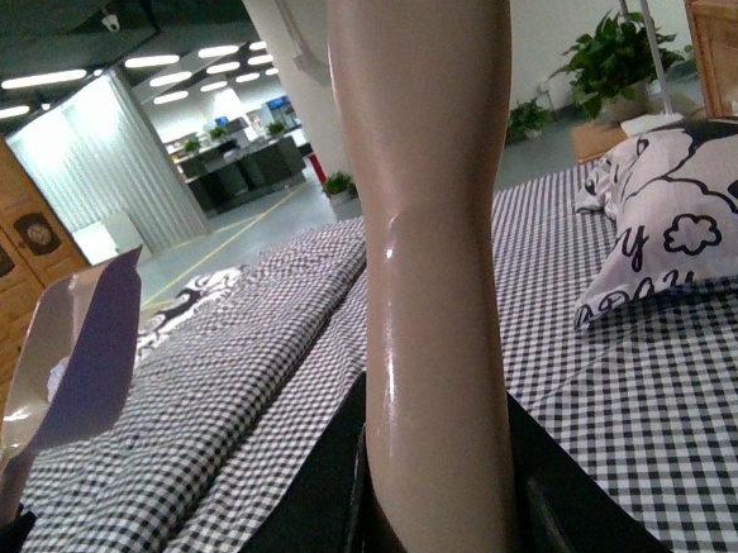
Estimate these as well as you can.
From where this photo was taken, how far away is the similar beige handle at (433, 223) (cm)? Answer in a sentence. The similar beige handle at (433, 223) lies at roughly 8.5 centimeters from the camera.
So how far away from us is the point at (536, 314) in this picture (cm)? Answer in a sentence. The depth of the point at (536, 314) is 89.6 centimeters.
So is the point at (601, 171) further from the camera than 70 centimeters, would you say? yes
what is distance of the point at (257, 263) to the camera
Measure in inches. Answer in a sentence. The z-distance from the camera to the point at (257, 263) is 68.7 inches.
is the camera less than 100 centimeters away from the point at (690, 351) yes
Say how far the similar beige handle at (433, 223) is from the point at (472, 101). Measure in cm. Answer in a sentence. The distance of the similar beige handle at (433, 223) from the point at (472, 101) is about 2.5 centimeters.
